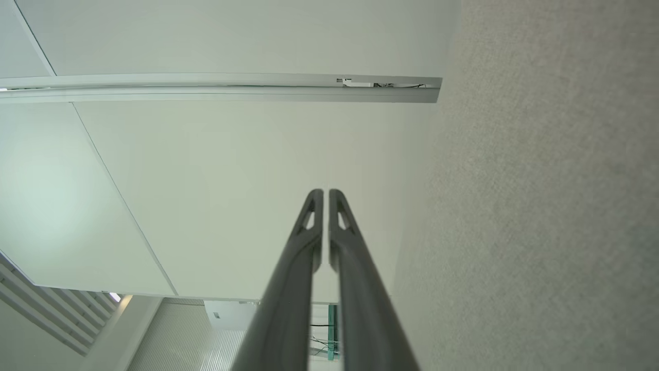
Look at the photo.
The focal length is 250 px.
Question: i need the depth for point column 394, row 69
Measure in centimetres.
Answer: Around 60.9 centimetres

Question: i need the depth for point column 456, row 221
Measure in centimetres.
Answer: Around 25.8 centimetres

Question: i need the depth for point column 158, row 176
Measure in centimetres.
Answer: Around 82.4 centimetres

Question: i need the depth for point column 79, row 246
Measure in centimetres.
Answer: Around 102.0 centimetres

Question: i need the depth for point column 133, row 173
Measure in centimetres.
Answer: Around 81.7 centimetres

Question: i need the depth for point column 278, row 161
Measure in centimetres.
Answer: Around 77.9 centimetres

